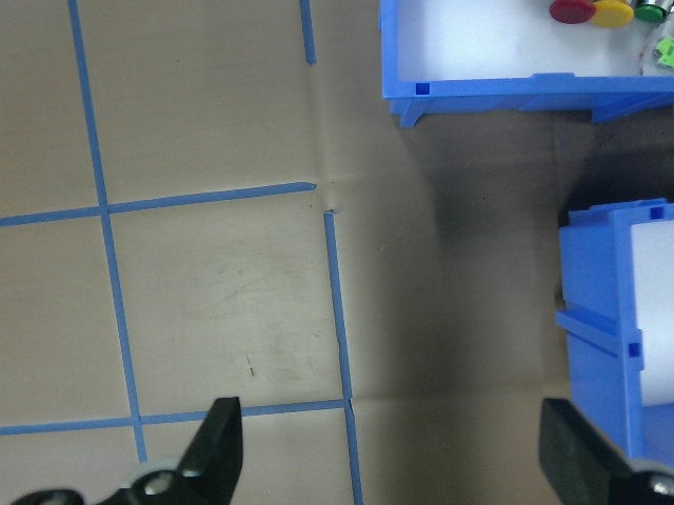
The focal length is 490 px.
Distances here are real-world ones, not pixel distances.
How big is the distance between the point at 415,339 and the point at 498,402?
0.112 m

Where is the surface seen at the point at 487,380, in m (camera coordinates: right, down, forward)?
(0.156, 0.137, 0.522)

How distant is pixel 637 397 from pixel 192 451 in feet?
1.246

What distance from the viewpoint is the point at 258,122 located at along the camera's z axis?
1.681 ft

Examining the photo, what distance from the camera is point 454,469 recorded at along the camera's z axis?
0.534m

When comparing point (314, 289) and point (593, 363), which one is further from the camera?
point (314, 289)

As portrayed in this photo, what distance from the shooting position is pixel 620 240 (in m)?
0.371

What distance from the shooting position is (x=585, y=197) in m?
0.498

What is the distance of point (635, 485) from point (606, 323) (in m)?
0.350

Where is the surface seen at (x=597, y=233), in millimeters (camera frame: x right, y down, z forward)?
(212, -17, 403)

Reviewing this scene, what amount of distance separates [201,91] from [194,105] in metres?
0.017

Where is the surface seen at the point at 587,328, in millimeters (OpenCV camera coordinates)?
(218, 67, 432)

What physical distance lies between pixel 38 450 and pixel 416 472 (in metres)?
0.437

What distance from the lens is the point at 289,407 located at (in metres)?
0.540

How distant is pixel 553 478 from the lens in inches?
5.18

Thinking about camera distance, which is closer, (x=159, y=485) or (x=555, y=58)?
(x=159, y=485)

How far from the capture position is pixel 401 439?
0.535m

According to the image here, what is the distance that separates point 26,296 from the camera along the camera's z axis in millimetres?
548

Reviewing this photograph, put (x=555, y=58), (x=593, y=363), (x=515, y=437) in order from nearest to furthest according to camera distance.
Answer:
(x=593, y=363)
(x=555, y=58)
(x=515, y=437)

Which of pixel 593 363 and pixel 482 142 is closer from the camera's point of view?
pixel 593 363

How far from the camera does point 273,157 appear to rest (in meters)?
0.515

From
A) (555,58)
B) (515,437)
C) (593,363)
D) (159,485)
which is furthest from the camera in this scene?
(515,437)

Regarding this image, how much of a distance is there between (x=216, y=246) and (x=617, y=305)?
1.259ft
